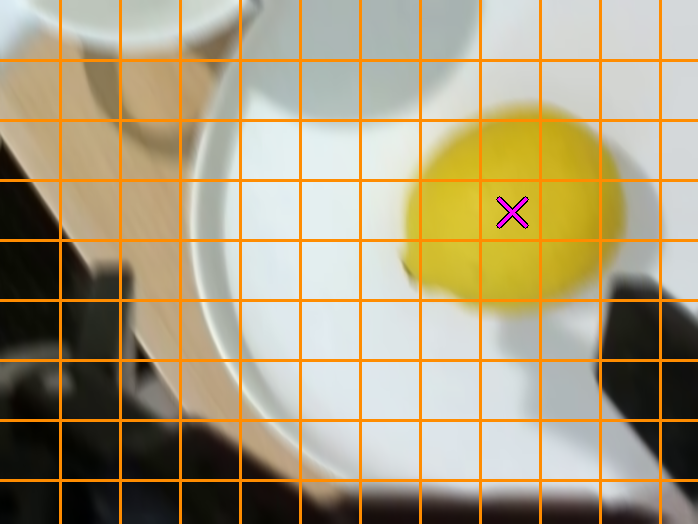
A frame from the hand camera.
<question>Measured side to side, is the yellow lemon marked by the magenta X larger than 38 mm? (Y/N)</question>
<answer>Y</answer>
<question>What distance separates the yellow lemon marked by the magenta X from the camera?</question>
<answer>279 mm</answer>
